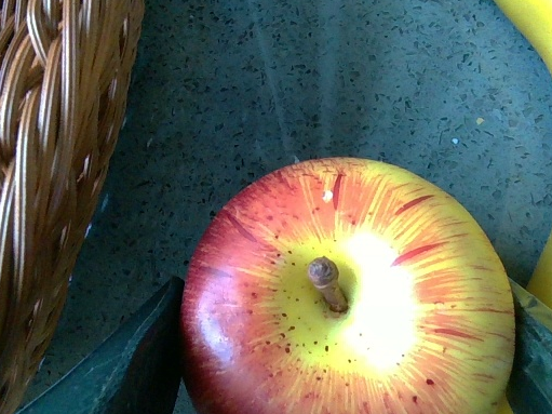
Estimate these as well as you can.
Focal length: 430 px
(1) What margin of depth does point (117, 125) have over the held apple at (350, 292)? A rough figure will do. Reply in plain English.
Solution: That's about 7 cm.
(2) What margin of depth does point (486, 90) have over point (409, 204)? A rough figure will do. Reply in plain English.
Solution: That's about 7 cm.
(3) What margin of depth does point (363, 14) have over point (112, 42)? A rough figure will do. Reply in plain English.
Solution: That's about 7 cm.
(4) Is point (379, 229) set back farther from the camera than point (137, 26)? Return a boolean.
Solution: false
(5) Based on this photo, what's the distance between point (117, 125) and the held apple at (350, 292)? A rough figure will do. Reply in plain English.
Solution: 10 cm or so.
